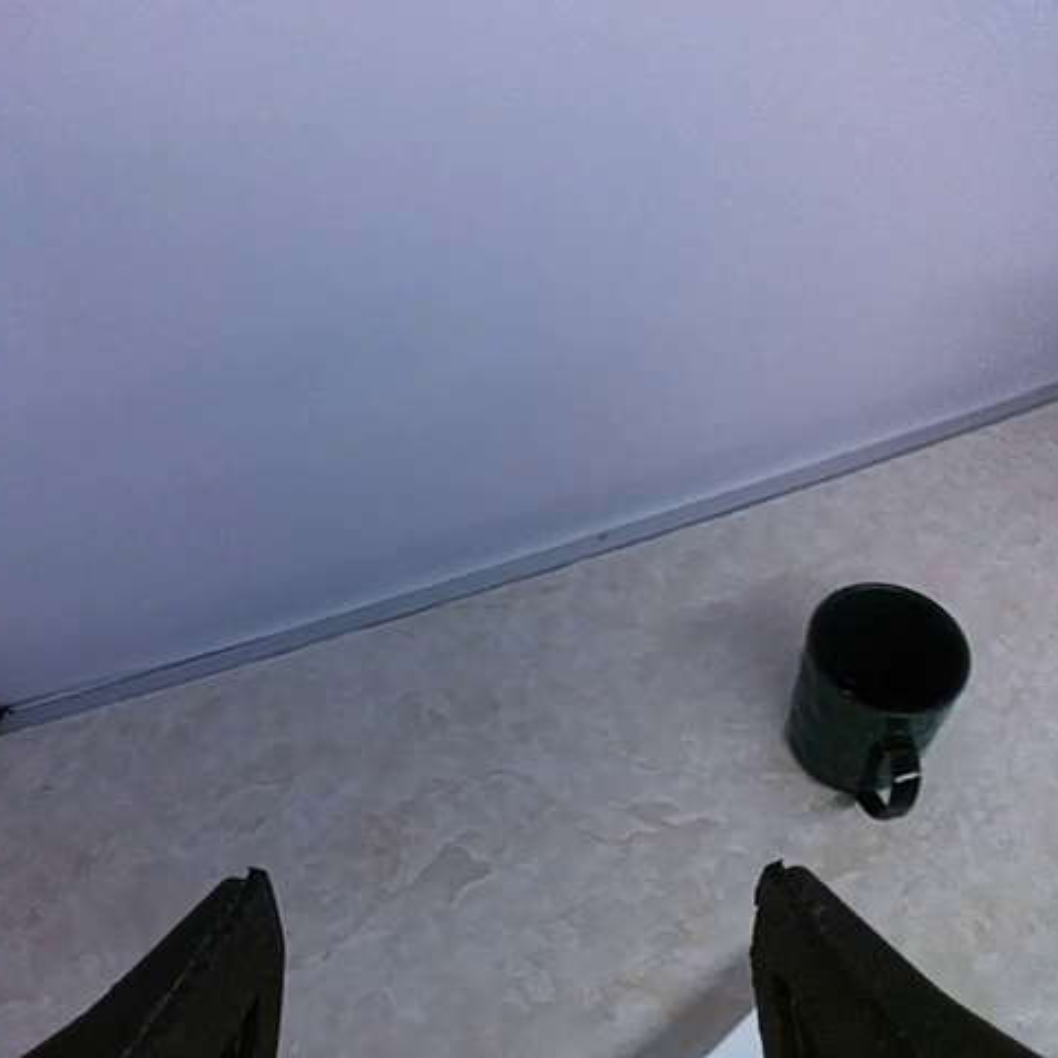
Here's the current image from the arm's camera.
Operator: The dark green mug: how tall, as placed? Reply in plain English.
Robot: It's 86 mm tall.
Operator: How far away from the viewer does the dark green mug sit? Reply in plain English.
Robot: It's about 406 mm away.
